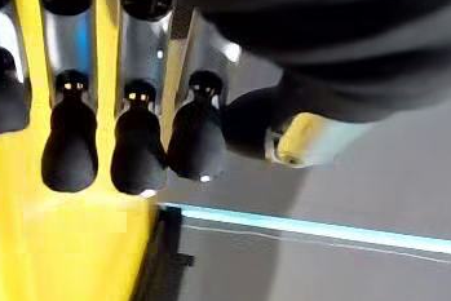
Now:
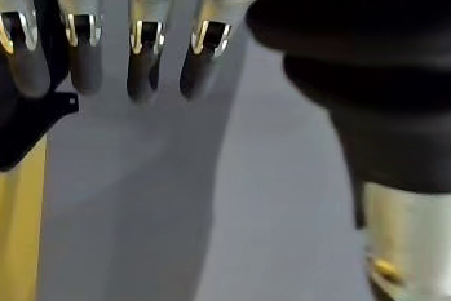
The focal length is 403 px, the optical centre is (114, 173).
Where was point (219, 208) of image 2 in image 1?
hidden
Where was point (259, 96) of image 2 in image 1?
out of view
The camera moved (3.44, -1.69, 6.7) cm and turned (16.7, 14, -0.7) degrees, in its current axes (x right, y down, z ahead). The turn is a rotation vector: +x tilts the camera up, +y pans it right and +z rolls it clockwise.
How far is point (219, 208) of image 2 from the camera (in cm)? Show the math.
In image 1: hidden, so can't triangulate
Depth ≈ 74.4 cm
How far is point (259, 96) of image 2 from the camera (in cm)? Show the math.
In image 1: out of view, so can't triangulate
Depth ≈ 69.9 cm
